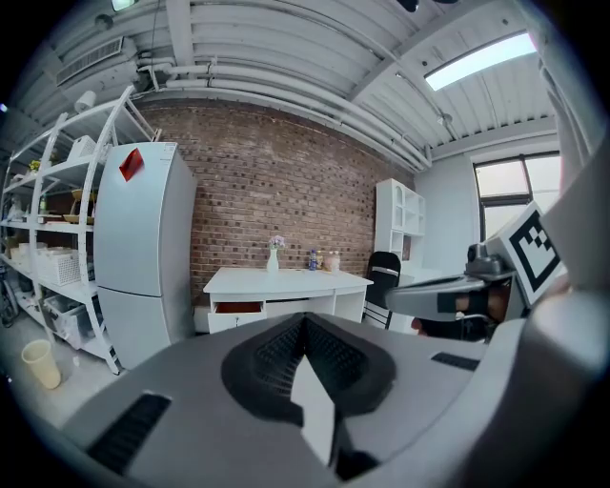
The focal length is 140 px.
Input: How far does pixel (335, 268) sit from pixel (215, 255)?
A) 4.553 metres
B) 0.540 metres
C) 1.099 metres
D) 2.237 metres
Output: C)
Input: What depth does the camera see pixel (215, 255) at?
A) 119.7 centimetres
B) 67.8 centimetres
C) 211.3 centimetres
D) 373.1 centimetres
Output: A)
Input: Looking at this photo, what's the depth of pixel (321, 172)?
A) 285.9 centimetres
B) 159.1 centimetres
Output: B)
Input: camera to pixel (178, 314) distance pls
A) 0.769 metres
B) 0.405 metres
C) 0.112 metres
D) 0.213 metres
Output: A)
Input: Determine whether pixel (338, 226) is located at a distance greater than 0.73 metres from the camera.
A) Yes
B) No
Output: A)
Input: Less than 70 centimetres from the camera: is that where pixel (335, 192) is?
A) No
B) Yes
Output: A)
